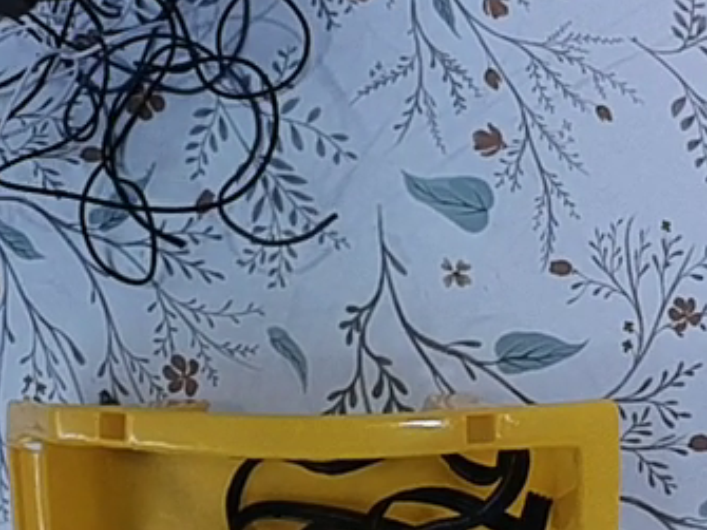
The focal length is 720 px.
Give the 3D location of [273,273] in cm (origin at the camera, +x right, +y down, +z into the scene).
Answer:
(-2.8, 0.3, 25.1)

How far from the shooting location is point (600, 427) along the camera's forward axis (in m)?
0.164

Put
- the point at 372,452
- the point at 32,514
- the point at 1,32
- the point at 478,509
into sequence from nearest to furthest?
the point at 372,452 < the point at 32,514 < the point at 478,509 < the point at 1,32

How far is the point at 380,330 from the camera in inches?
9.76

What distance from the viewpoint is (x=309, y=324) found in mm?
249

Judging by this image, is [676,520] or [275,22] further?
[275,22]

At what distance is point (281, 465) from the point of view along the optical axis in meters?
0.237

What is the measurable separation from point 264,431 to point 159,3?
0.606 ft

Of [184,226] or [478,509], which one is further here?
[184,226]

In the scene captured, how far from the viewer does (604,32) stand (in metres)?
0.261

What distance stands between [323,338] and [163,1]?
147mm

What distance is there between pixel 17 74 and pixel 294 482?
0.191 metres

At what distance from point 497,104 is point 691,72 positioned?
83 millimetres

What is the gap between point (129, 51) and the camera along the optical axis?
0.868 feet

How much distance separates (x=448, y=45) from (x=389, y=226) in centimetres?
7.3

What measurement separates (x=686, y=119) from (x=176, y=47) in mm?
201

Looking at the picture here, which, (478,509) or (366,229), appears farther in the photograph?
(366,229)

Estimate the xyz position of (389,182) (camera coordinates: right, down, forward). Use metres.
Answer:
(0.013, -0.029, 0.255)

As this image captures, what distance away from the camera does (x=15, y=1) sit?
161 millimetres

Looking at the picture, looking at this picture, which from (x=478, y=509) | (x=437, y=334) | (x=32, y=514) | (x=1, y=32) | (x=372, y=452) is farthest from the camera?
(x=1, y=32)

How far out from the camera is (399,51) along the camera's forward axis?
0.261 meters

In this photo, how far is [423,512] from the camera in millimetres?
234

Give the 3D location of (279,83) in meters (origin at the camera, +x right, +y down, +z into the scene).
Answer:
(-0.027, -0.067, 0.261)
